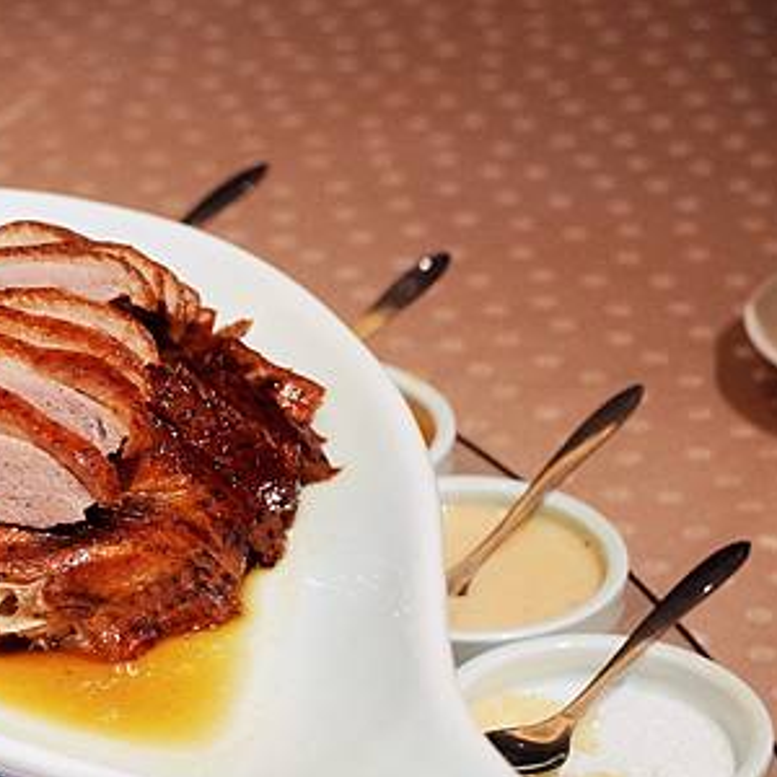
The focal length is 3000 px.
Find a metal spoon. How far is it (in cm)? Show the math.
Pixel: (656, 622)
Edge pixels: (511, 765), (747, 542)
Span in pixels = √((747 - 511)² + (765 - 542)²) = 325 px
True span ≈ 9.1 cm
Distance from the camera = focal length · true span / span in pixels = 3000 · 9.1 / 325 = 84.0 cm
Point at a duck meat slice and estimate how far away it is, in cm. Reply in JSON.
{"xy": [16, 374], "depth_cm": 80.4}
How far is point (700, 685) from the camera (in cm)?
86.7
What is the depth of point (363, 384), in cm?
86.1
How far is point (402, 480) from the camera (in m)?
0.82
